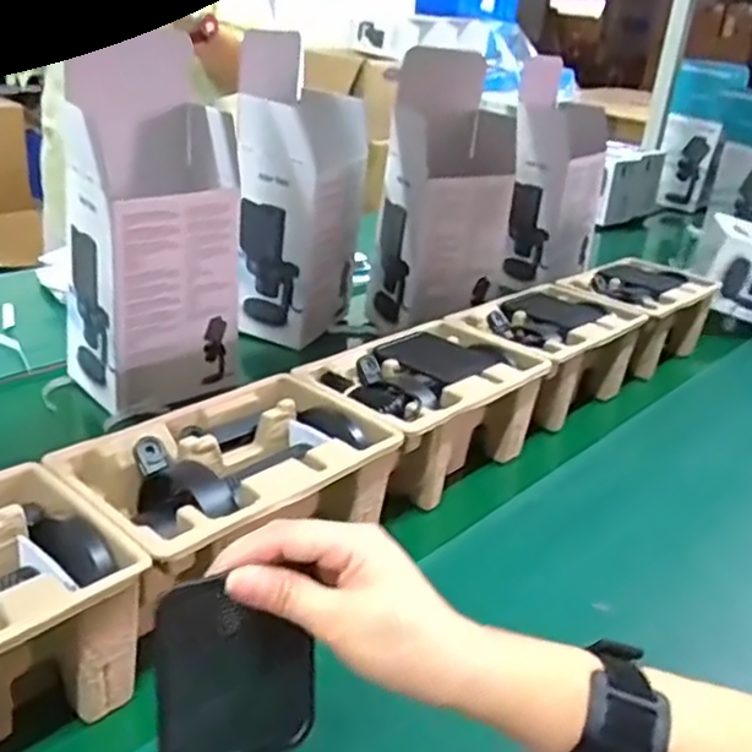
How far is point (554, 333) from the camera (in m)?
0.853
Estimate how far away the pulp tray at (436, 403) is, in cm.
75.3
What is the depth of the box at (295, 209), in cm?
101.9
